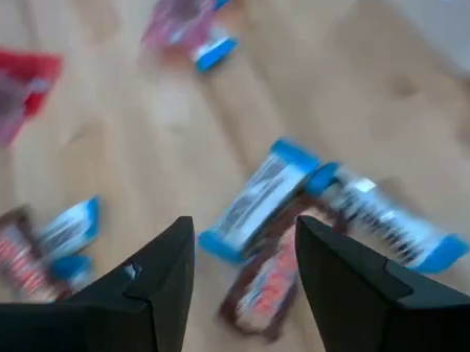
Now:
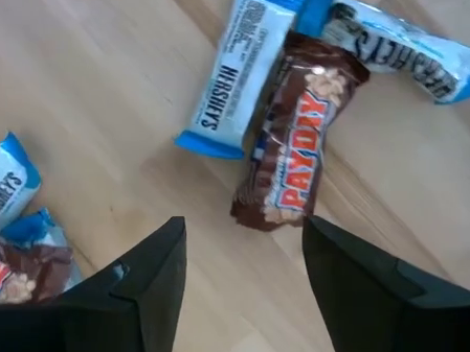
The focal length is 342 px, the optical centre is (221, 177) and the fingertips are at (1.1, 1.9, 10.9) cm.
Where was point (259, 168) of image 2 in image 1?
[245, 272]
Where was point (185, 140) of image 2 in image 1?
[204, 237]
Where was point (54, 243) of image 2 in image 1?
[81, 283]
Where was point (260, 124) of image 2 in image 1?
[256, 241]
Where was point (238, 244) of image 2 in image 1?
[217, 343]
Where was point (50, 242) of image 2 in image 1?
[79, 280]
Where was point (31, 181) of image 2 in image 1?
[91, 231]
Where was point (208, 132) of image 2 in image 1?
[221, 235]
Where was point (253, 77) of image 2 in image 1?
[263, 207]
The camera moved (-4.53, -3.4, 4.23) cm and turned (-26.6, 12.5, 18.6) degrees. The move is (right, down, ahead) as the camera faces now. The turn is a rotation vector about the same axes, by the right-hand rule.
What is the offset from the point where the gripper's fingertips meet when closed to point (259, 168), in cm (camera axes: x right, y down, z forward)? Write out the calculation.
Same point in image 1: (245, 272)
Lens distortion: small
Without the rotation = (245, 272) rotated by (26.6, -12.5, -18.6) degrees = (173, 112)
Shift in x = 173 − 259 = -86 px
Pixels from centre = 173 − 221 = -48 px
Depth = (focal length × move right − pixels from centre × move ahead) / shift = (342 × (-4.53) − (-48) × 4.23) / (-86) = (-1549.26 − (-203.04)) / (-86) = -1346.22 / (-86) = 15.7 cm
Right of the camera = (x − centre x) × depth / focal length = (259 − 221) × 15.7 / 342 = 1.7 cm
Down from the camera = (y − centre y) × depth / focal length = (168 − 177) × 15.7 / 342 = -0.4 cm
Offset = (right, down, depth) − fingertips = (1.7, -0.4, 15.7) − (1.1, 1.9, 10.9) = (0.6, -2.3, 4.8) cm
If I closed now, would that point be between the fingertips? no
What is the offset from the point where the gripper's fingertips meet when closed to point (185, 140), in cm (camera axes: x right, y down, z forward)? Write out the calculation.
Same point in image 1: (204, 237)
Lens distortion: small
Without the rotation = (204, 237) rotated by (26.6, -12.5, -18.6) degrees = (120, 92)
Shift in x = 120 − 185 = -65 px
Pixels from centre = 120 − 221 = -101 px
Depth = (focal length × move right − pixels from centre × move ahead) / shift = (342 × (-4.53) − (-101) × 4.23) / (-65) = (-1549.26 − (-427.23)) / (-65) = -1122.03 / (-65) = 17.3 cm
Right of the camera = (x − centre x) × depth / focal length = (185 − 221) × 17.3 / 342 = -1.8 cm
Down from the camera = (y − centre y) × depth / focal length = (140 − 177) × 17.3 / 342 = -1.9 cm
Offset = (right, down, depth) − fingertips = (-1.8, -1.9, 17.3) − (1.1, 1.9, 10.9) = (-2.9, -3.8, 6.4) cm
If I closed now, would that point be between the fingertips? no
